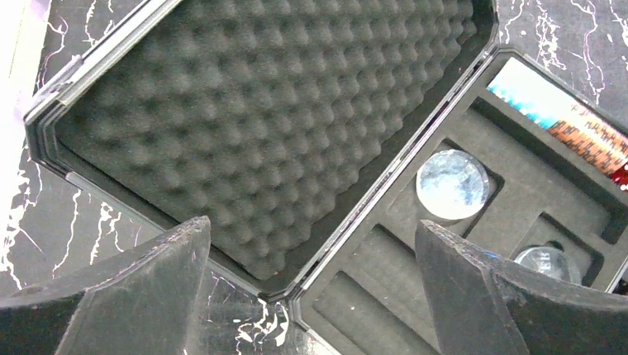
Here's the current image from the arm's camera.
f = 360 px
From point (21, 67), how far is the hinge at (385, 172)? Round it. 38 centimeters
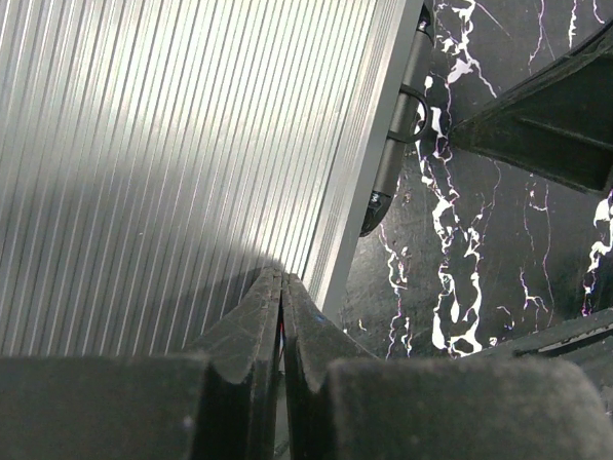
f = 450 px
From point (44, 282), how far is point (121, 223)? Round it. 3 centimeters
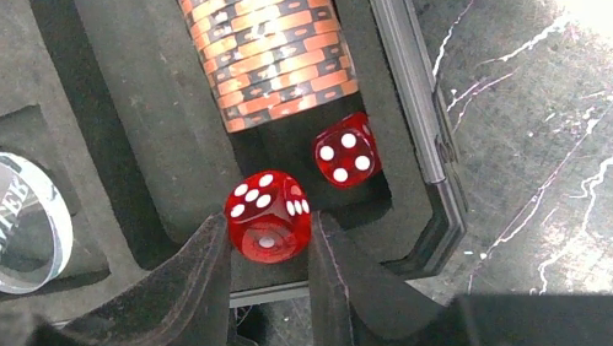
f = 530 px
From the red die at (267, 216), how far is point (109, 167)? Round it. 7 centimeters
